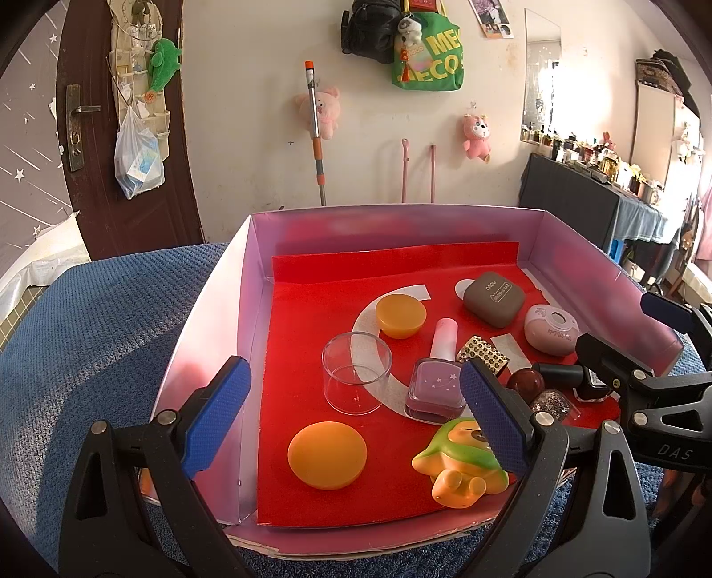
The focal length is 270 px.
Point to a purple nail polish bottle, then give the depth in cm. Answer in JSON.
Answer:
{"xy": [438, 383], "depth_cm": 14.3}

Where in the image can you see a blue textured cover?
(103, 320)

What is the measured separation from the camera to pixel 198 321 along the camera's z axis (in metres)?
0.12

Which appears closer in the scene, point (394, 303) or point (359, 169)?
point (394, 303)

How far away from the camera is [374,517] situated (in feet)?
0.32

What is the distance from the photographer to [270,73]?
0.91m

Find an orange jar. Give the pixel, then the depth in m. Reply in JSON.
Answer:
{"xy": [401, 316], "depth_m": 0.194}

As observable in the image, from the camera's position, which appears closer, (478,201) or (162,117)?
(162,117)

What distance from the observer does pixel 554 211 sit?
110.0 cm

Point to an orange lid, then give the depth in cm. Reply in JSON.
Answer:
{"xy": [327, 455], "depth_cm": 11.0}

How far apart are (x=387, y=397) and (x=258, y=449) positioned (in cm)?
8.4

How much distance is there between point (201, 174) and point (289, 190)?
47.5 centimetres

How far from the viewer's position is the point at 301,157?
3.860ft

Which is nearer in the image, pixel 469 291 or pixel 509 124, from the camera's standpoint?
pixel 469 291

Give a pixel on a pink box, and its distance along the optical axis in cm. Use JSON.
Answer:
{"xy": [209, 311], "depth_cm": 13.5}

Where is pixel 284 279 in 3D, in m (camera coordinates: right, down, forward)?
(-0.063, -0.004, 0.243)

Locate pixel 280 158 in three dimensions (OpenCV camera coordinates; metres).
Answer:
(-0.343, -0.589, 1.167)

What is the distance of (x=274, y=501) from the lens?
10.1cm

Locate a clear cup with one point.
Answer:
(356, 374)

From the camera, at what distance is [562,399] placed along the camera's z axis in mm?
117

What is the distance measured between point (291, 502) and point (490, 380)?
110 mm

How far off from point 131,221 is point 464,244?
1.00 meters

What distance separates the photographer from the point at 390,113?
42.42 inches
